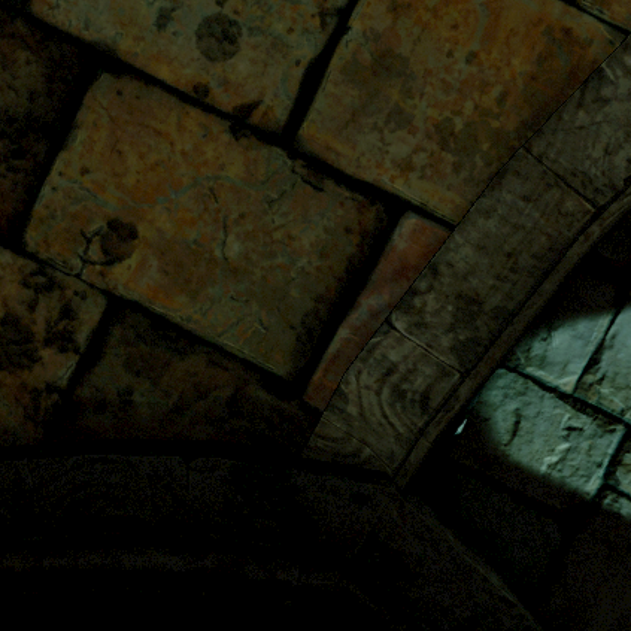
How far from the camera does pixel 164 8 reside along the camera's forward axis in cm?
138

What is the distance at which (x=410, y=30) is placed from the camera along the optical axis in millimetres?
1414

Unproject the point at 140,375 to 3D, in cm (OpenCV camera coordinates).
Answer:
(-56, 19, 149)

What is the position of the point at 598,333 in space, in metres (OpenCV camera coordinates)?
(0.88, 0.05, 1.60)

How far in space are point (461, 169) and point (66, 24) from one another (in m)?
1.27

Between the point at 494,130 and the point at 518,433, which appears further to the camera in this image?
the point at 518,433

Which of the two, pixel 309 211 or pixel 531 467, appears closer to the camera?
pixel 309 211

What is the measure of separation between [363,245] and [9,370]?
1.21 m

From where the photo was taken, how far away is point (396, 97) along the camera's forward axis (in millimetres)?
1434

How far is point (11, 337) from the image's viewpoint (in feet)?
4.80

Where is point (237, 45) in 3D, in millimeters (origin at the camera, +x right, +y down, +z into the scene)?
(-235, -809, 1396)

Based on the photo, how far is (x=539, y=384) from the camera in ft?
5.31

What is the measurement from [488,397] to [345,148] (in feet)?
3.00

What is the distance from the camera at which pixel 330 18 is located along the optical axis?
1400 millimetres

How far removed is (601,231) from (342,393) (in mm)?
884

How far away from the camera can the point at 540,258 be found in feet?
4.86

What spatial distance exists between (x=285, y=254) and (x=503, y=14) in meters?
0.93

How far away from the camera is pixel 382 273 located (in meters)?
1.49

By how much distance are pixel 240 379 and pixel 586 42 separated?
4.65 feet

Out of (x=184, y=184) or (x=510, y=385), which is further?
(x=510, y=385)

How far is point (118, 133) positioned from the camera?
4.62 feet
